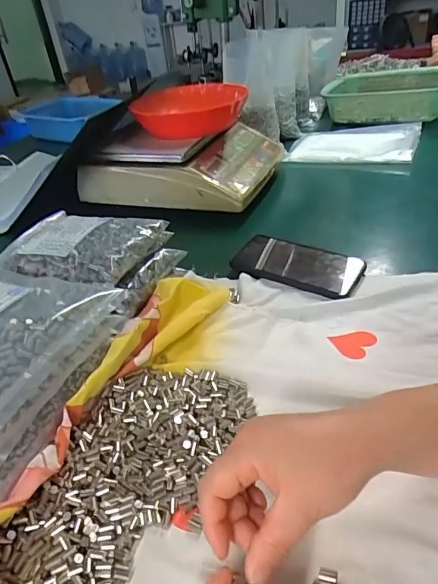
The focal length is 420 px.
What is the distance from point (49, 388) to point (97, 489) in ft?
0.298

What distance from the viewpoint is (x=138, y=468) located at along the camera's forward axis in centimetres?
34.4

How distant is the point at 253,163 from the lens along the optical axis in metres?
0.749

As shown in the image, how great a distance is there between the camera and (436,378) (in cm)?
38.8

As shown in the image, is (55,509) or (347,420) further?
(55,509)

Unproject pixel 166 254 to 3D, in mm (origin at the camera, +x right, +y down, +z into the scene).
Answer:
(-65, -47, 529)

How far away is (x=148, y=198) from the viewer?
2.351 feet

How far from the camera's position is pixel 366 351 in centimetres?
42.4

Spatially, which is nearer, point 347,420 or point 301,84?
point 347,420

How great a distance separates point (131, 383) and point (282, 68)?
2.847ft

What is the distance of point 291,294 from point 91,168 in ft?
1.451

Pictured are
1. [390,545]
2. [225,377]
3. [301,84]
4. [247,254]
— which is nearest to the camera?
[390,545]

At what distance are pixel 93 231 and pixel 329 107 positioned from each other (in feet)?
2.626

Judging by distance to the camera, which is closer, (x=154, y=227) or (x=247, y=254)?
(x=154, y=227)

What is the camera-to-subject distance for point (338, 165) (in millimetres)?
837

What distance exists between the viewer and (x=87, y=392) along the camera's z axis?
377 millimetres

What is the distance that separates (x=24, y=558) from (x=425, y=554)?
0.271m

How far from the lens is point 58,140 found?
3.989ft

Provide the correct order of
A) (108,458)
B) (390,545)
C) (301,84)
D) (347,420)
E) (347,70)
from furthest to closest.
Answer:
(347,70) → (301,84) → (108,458) → (390,545) → (347,420)

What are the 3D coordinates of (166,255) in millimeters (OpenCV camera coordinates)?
(-65, -46, 528)

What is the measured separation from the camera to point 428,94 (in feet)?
2.957

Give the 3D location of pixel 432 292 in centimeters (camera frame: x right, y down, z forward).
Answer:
(24.2, 0.1, 48.0)

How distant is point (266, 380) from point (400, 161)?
59.5 cm
